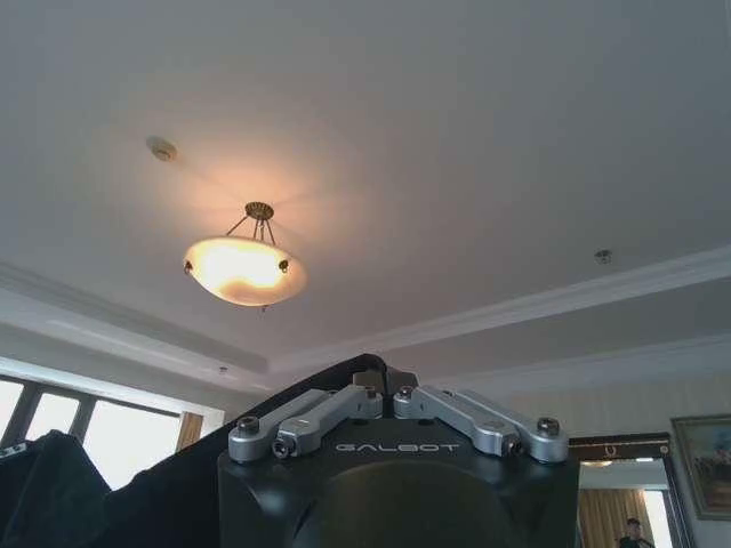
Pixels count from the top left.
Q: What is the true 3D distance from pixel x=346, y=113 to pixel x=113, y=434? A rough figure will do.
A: approx 482 cm
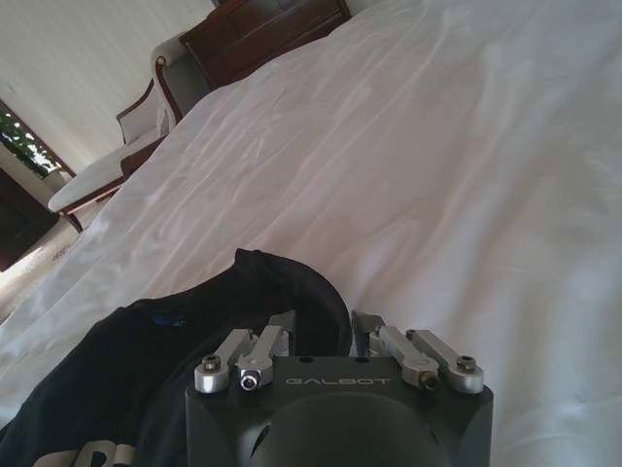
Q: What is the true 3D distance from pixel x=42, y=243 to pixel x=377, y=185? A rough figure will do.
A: approx 452 cm
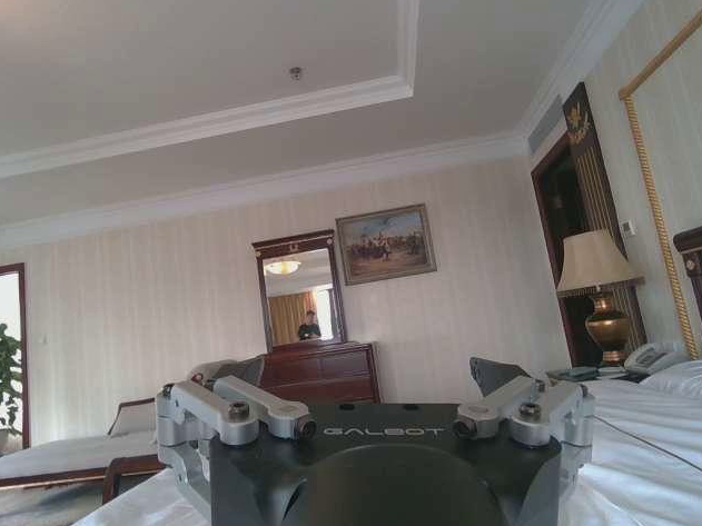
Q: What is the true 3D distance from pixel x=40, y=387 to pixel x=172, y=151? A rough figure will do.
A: approx 254 cm
